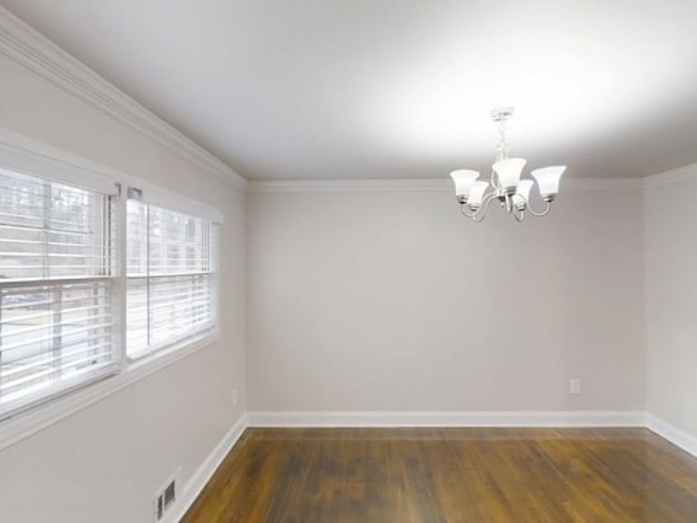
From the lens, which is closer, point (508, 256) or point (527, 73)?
point (527, 73)

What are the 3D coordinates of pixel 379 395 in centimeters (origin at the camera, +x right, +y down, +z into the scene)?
(31, 131, 416)

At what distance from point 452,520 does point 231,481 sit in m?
1.59

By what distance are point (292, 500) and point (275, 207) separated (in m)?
2.55

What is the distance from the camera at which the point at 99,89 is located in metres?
1.88

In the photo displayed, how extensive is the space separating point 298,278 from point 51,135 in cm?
272

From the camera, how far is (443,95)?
1.99 m

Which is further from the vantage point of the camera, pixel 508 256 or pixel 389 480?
pixel 508 256

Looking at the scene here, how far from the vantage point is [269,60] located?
1686mm

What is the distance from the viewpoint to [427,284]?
415cm

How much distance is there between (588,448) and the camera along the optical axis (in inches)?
142

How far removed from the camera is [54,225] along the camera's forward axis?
1.72 metres

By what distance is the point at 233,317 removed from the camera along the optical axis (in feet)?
12.6

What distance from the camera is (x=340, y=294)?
13.7 ft

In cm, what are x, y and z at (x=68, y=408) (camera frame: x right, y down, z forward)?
(-110, 58, 171)

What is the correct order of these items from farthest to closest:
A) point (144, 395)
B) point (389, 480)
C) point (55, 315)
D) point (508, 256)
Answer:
point (508, 256) → point (389, 480) → point (144, 395) → point (55, 315)

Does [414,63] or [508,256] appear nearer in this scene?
[414,63]

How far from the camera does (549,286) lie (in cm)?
409

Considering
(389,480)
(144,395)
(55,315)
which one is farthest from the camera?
(389,480)

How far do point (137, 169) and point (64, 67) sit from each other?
650 mm

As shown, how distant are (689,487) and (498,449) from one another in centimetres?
131

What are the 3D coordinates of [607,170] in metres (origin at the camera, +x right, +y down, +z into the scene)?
(2.28, -0.80, 3.67)

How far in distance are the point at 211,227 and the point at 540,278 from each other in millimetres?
3072
